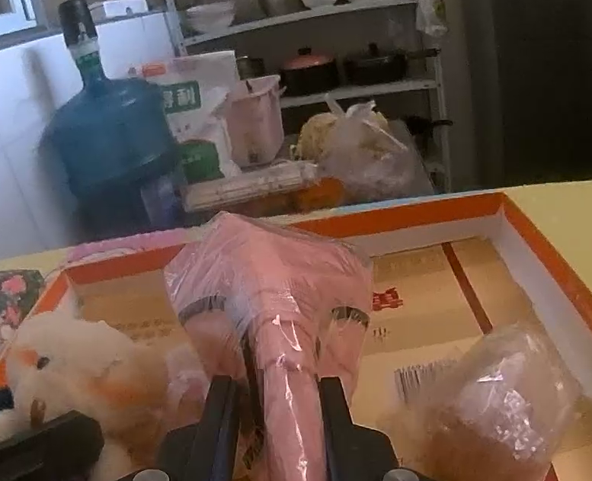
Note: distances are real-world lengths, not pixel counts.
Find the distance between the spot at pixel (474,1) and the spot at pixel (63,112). About 60.2 in
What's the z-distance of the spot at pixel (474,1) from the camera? About 62.4 in
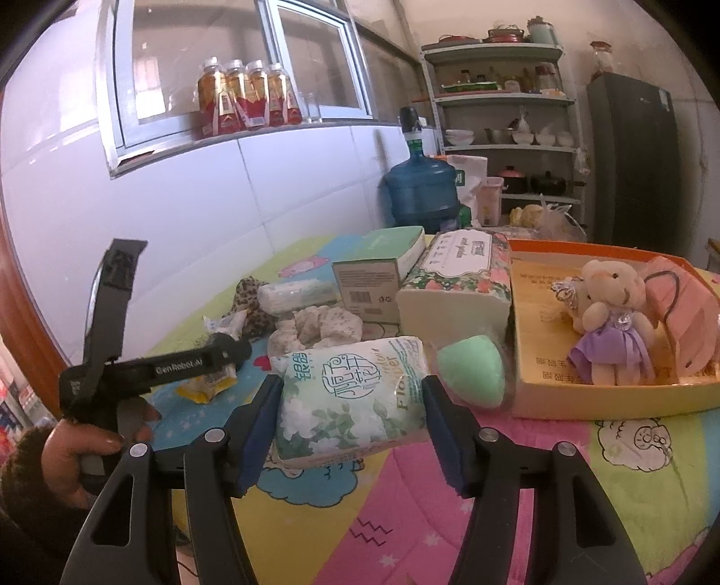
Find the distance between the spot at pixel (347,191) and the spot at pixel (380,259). About 24.7 in
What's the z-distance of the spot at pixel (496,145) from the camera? About 55.7 in
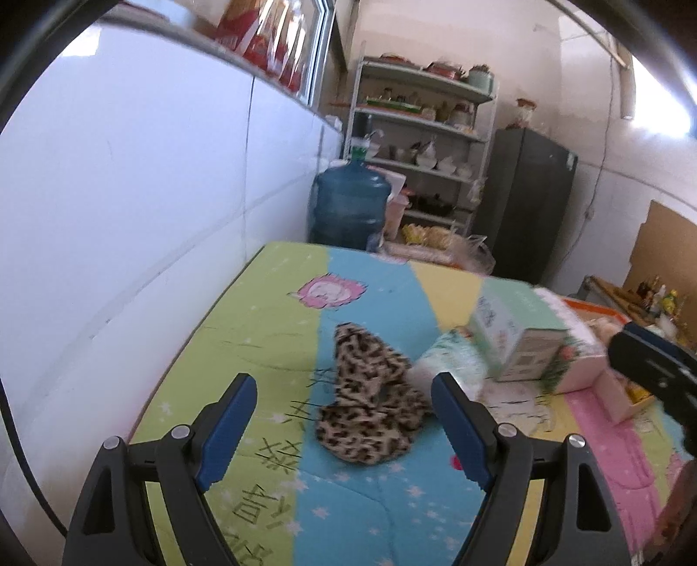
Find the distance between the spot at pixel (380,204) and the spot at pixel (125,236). About 34.0 in
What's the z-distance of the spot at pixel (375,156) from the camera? About 67.8 in
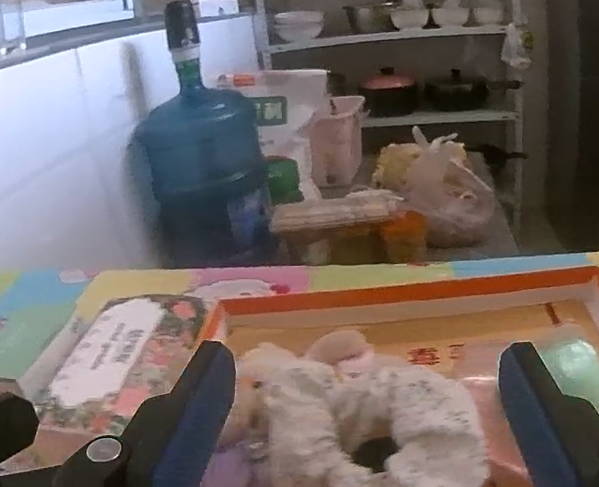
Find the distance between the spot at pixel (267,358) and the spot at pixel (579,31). About 66.2 in
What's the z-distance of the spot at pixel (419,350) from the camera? About 13.1 in
